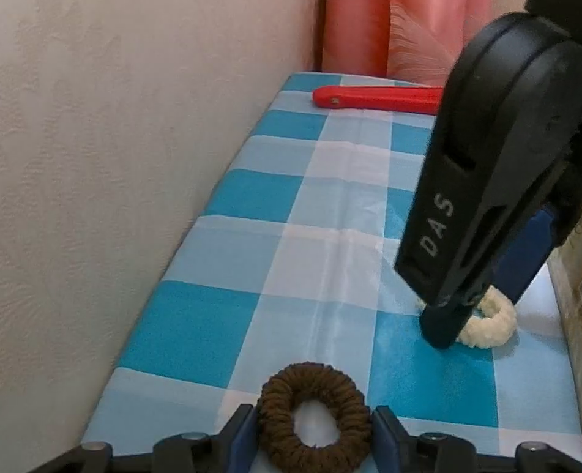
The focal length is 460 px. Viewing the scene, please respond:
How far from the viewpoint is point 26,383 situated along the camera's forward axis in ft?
0.414

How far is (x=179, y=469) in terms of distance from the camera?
8.0 cm

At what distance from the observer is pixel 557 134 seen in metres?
0.097

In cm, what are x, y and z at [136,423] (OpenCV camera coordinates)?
(-6.2, 7.2, 16.2)

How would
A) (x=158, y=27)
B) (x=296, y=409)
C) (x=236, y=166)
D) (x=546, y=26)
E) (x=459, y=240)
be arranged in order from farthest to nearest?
(x=236, y=166) > (x=158, y=27) > (x=296, y=409) > (x=459, y=240) > (x=546, y=26)

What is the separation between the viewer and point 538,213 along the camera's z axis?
0.166 metres

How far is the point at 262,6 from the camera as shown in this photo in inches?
13.47

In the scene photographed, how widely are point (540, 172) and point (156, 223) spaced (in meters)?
0.174

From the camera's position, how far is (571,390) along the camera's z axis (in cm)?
17.0

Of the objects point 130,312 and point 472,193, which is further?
point 130,312

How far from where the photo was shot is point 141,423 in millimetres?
163

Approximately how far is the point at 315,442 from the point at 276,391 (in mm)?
24

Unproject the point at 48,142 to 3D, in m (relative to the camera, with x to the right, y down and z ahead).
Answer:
(-0.078, -0.033, 0.131)

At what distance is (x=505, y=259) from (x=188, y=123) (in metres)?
0.176

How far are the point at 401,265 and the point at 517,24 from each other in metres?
0.076

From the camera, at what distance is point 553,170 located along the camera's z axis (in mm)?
111

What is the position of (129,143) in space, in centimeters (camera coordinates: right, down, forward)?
(-6.9, -4.1, 18.5)

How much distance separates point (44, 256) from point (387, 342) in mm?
145

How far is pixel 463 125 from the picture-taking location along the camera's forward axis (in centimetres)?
9.3

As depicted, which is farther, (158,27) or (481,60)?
(158,27)

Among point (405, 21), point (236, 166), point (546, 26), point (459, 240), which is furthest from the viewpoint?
point (405, 21)

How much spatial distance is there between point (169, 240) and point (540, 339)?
19.7cm

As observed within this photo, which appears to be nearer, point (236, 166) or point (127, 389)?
point (127, 389)
